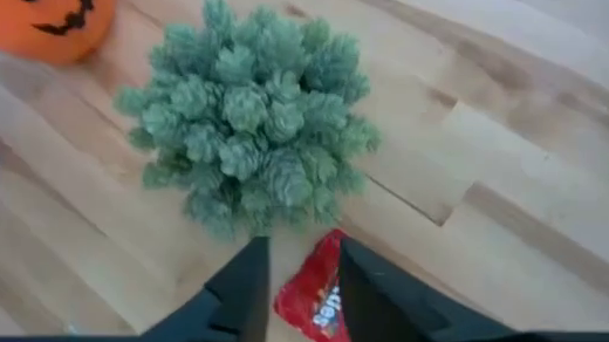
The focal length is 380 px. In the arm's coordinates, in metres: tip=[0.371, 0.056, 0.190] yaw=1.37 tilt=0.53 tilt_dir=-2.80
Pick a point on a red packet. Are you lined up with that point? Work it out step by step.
Red packet: at (320, 298)
Spot straight below the gripper: (363, 241)
Gap right in the picture ≈ -0.032 m
Gap up in the picture ≈ -0.043 m
Picture right, in the arm's axes = (cos(yaw), sin(yaw)) = (cos(1.37), sin(1.37)) = (0.199, 0.980)
Picture up, in the arm's axes = (-sin(yaw), cos(yaw)) = (-0.980, 0.199)
Move = gap right * picture right + gap up * picture up = -0.032 * (0.199, 0.980) + (-0.043) * (-0.980, 0.199) = (0.036, -0.040) m
New position = tip + move = (0.371, 0.056) + (0.036, -0.040) = (0.407, 0.016) m
Distance to move = sqrt(0.036^2 + (-0.040)^2) = 0.054 m
Lined up (within 0.02 m)? 0.054 >= 0.02, so no
